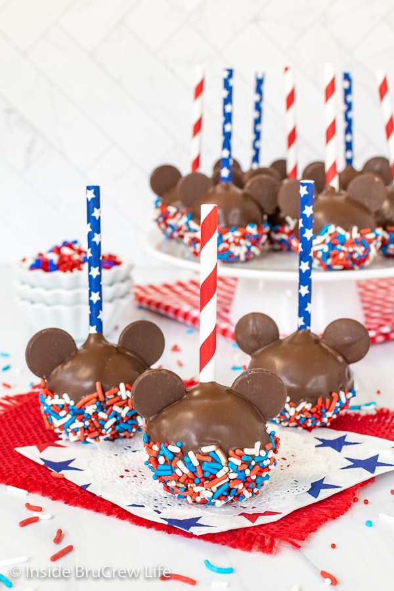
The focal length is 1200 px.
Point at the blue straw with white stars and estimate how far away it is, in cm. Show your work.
Pixel: (305, 253)
Edges: (303, 329), (306, 180)
Size in pixels = √((306 - 303)² + (329 - 180)²) = 149 px
Actual size ≈ 6.2 cm
Depth = focal length × actual size / size in pixels = 1200 × 6.2 / 149 = 49.9 cm
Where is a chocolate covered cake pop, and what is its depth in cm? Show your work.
Pixel: (95, 363)
Edges: (87, 440), (99, 188)
Size in pixels = √((99 - 87)² + (440 - 188)²) = 252 px
Actual size ≈ 10.4 cm
Depth = focal length × actual size / size in pixels = 1200 × 10.4 / 252 = 49.5 cm
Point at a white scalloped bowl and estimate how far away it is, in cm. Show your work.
Pixel: (71, 276)
Edges: (16, 278), (131, 274)
Size in pixels = √((131 - 16)² + (278 - 274)²) = 115 px
Actual size ≈ 6.0 cm
Depth = focal length × actual size / size in pixels = 1200 × 6.0 / 115 = 62.6 cm
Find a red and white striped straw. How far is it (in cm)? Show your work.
Pixel: (207, 291)
Edges: (207, 381), (209, 203)
Size in pixels = √((209 - 207)² + (381 - 203)²) = 178 px
Actual size ≈ 6.5 cm
Depth = focal length × actual size / size in pixels = 1200 × 6.5 / 178 = 43.8 cm
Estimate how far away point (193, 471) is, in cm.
43.4
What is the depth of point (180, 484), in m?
0.438
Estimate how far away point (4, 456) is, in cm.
49.1
